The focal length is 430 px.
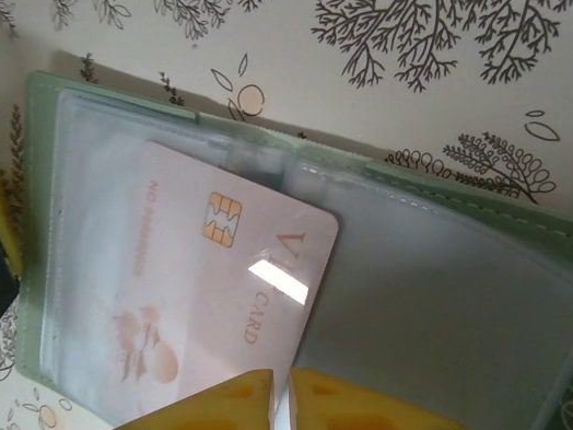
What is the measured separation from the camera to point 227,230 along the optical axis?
0.105 m

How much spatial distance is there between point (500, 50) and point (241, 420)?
0.264 ft

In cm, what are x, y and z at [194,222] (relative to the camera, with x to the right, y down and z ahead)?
(-2.4, 0.2, 10.9)

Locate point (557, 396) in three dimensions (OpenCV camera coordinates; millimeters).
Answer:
(53, 35, 83)

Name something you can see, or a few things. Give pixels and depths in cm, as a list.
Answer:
- pale pink credit card (198, 292): 11.2 cm
- sage-green card holder (492, 237): 8.3 cm

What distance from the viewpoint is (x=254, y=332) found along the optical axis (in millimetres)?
106

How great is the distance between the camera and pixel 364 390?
0.078m

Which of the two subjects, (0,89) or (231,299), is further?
(0,89)

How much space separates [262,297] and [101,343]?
63 millimetres

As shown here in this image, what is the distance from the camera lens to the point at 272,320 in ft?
0.338

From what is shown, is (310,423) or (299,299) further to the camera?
(299,299)

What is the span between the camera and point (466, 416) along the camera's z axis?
0.292ft

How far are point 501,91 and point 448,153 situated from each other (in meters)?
0.015

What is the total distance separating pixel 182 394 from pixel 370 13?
10.9 cm

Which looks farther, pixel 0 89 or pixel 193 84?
pixel 0 89

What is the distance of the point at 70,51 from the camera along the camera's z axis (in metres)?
0.126

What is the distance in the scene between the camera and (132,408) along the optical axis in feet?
0.423

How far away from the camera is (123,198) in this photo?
120mm
